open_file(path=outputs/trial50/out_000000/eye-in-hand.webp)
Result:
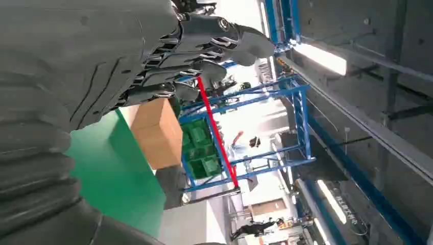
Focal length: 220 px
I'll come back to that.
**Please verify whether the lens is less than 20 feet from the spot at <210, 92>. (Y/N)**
Y

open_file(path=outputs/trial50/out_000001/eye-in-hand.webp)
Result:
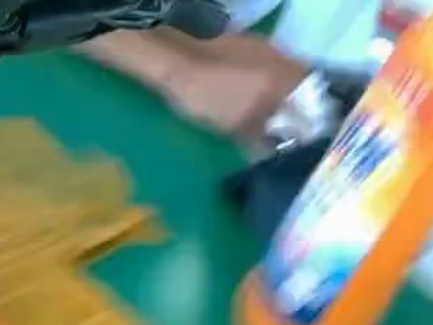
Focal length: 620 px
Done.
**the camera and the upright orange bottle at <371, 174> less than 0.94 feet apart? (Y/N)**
N

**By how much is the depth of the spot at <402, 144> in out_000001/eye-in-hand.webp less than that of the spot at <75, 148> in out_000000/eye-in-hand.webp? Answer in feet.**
0.5 feet

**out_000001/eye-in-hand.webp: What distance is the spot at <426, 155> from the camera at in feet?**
approximately 1.2 feet

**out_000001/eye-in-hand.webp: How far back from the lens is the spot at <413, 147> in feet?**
approximately 1.2 feet

